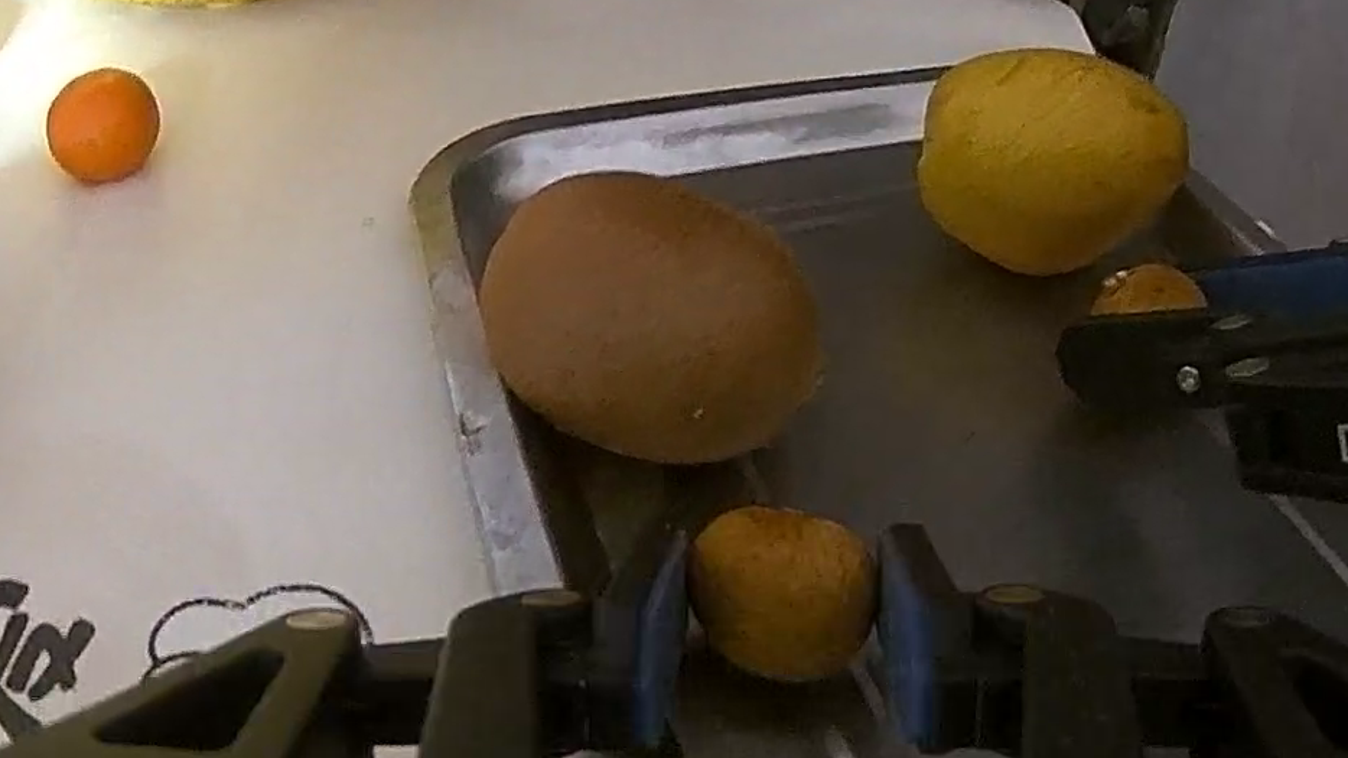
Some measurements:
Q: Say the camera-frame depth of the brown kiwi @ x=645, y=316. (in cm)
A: 17.8 cm or so.
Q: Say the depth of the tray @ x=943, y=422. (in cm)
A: 21.8 cm or so.
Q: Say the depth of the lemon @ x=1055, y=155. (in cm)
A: 23.4 cm or so.
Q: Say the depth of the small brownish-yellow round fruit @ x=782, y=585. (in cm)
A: 14.6 cm or so.
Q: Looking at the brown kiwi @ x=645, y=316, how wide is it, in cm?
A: Best guess: 6.2 cm.
